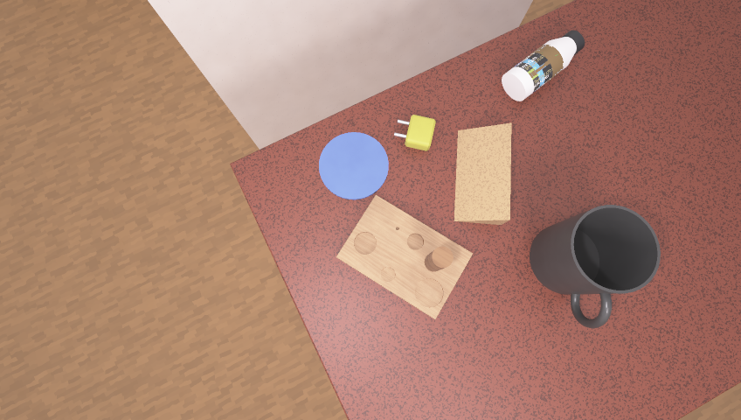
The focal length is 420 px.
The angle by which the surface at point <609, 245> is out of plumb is 0°.
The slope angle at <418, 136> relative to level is 1°.
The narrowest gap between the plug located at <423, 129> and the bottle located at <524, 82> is 111 millimetres.
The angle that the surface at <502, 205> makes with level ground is 31°.
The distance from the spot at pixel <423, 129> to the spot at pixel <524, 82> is 142 millimetres.
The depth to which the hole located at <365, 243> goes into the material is 5 millimetres.
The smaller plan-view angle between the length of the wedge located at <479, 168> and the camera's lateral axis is 85°.
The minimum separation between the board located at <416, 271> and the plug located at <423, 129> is 79 millimetres.
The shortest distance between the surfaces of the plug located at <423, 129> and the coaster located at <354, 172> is 21 millimetres.
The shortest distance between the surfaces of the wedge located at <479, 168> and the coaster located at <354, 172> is 90 millimetres.
